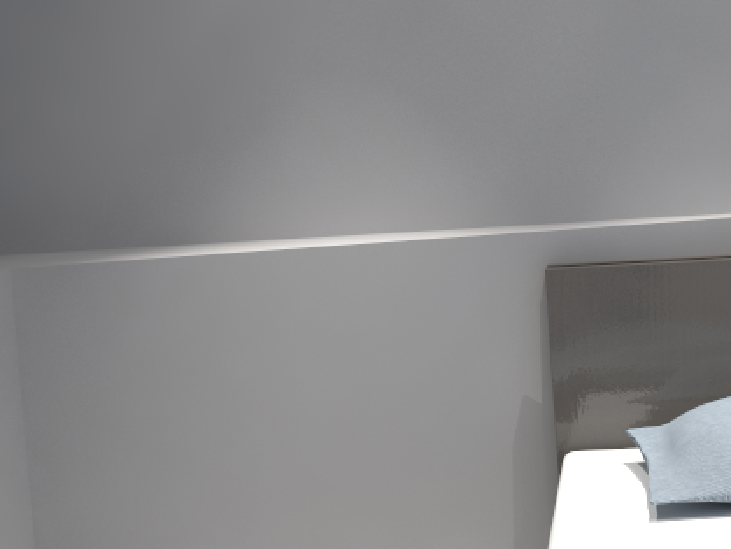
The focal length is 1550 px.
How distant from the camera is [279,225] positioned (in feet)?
12.4

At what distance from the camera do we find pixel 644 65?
3585 mm

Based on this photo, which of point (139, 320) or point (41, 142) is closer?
point (139, 320)

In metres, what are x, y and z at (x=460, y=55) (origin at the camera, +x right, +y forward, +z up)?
(0.22, 3.66, 0.52)

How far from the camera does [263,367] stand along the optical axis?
3.63 m

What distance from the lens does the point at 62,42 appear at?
3818 mm

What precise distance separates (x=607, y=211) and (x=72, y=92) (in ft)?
4.38

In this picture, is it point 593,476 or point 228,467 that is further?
point 228,467

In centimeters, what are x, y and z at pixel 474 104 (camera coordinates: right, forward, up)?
(26, 367, 40)

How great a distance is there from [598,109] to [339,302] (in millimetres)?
757

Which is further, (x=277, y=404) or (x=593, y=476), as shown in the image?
(x=277, y=404)

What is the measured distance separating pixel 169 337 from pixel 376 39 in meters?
0.85

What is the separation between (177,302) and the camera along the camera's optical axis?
362 centimetres

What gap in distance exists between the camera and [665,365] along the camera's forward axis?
3.45 meters

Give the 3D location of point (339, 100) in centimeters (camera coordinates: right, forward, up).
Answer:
(-6, 372, 42)

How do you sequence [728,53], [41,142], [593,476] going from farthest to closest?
[41,142]
[728,53]
[593,476]

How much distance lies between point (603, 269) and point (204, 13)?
1.15 meters

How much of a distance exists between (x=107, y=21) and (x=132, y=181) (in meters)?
0.39

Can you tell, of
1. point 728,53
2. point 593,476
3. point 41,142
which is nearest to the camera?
point 593,476

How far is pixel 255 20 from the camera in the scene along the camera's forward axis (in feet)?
12.2

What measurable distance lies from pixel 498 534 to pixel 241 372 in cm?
70

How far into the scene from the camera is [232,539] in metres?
3.69

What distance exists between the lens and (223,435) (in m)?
3.65
